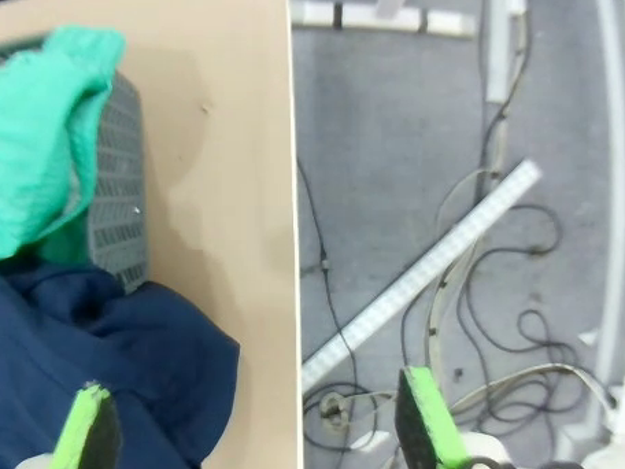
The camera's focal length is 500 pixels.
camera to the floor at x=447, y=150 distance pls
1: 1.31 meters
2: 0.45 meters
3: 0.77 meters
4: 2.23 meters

1

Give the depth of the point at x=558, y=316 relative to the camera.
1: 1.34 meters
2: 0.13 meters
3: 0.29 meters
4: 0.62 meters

1

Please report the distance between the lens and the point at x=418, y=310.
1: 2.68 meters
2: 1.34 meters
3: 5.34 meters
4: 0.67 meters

2

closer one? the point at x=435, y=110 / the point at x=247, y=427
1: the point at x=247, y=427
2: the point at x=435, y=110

1

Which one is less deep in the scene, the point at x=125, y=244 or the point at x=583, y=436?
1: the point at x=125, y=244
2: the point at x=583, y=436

1

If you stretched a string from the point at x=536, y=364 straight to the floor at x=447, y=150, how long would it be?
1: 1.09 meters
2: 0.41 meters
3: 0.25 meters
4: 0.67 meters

4

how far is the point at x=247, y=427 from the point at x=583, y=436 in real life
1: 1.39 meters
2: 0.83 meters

1

